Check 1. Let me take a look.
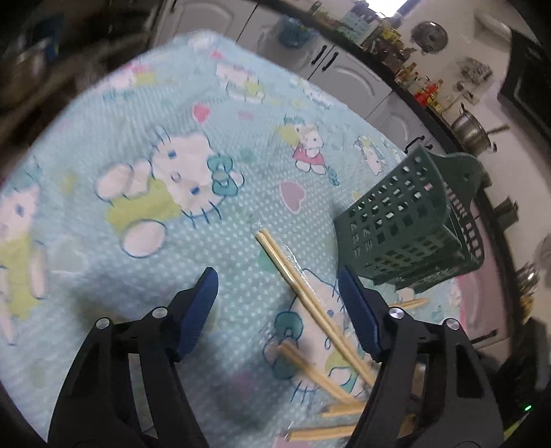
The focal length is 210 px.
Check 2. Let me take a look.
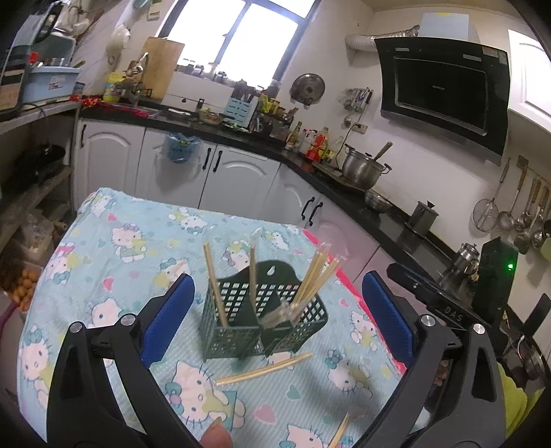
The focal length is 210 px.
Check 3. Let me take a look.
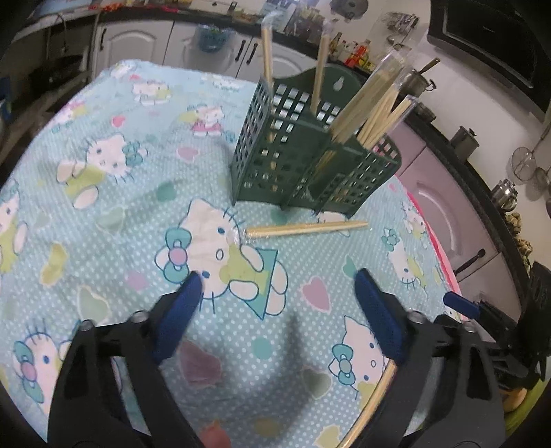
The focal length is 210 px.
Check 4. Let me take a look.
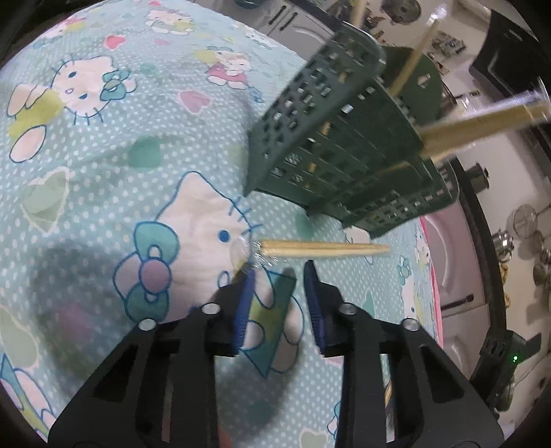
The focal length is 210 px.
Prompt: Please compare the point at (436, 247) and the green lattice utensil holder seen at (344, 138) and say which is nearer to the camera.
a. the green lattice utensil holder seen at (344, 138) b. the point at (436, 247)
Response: a. the green lattice utensil holder seen at (344, 138)

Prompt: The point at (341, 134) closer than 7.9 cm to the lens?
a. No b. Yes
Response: a. No

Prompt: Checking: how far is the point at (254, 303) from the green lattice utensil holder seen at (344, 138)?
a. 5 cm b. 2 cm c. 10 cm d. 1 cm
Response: c. 10 cm

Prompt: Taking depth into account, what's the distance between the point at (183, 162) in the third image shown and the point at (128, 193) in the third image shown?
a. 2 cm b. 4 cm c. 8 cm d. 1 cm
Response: c. 8 cm

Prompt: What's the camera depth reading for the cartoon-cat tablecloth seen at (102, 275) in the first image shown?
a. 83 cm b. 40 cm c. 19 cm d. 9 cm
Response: d. 9 cm

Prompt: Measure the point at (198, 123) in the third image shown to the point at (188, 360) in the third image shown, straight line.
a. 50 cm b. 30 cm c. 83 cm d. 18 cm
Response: b. 30 cm

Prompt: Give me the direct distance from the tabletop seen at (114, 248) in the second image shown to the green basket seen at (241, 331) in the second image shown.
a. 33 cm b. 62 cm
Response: a. 33 cm

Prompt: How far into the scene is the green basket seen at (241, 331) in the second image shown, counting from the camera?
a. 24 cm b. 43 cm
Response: a. 24 cm

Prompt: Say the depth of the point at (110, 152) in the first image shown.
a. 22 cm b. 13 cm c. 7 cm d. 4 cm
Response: b. 13 cm

